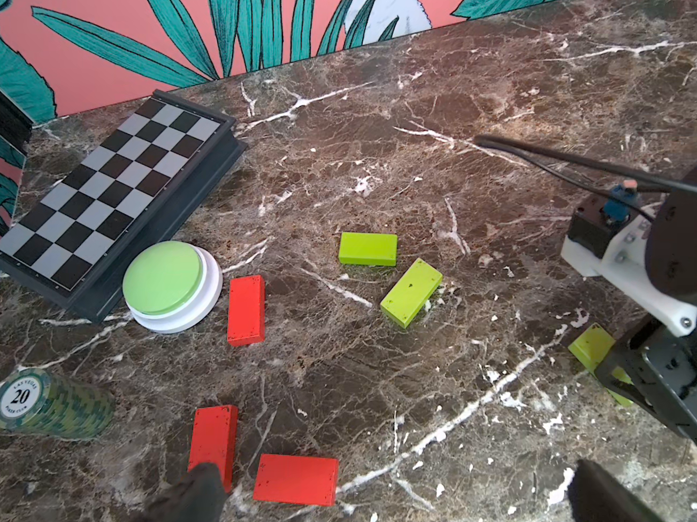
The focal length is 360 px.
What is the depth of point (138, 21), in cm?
45.9
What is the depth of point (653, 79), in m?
0.478
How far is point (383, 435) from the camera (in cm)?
29.9
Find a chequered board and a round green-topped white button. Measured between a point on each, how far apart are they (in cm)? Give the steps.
Chequered board: at (83, 215), depth: about 36.4 cm
Round green-topped white button: at (165, 271), depth: about 33.9 cm
Offset across the image: about 11.3 cm
Depth offset = 36.4 - 33.9 = 2.5 cm
Distance = sqrt(offset across the image^2 + depth offset^2) = sqrt(11.3^2 + 2.5^2) = 11.6 cm
